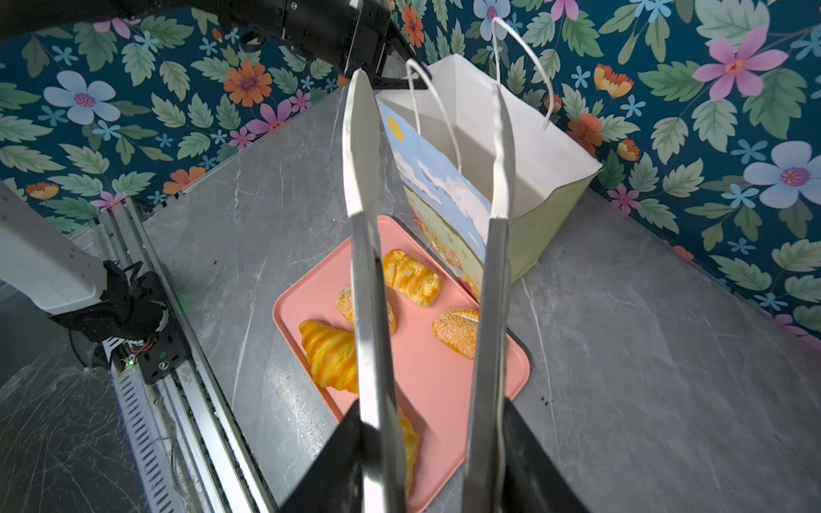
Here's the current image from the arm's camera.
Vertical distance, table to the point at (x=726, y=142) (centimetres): 17.6
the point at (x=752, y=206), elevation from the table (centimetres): 12.1
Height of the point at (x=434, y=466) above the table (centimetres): 0.0
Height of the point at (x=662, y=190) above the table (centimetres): 6.6
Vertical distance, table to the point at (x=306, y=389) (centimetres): 0.0
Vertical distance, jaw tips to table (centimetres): 38.6
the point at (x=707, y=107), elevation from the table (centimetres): 20.2
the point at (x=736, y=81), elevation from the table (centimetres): 24.0
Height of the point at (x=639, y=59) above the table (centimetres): 21.7
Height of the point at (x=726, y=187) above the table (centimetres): 12.6
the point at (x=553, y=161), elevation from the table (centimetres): 21.3
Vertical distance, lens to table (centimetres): 49.2
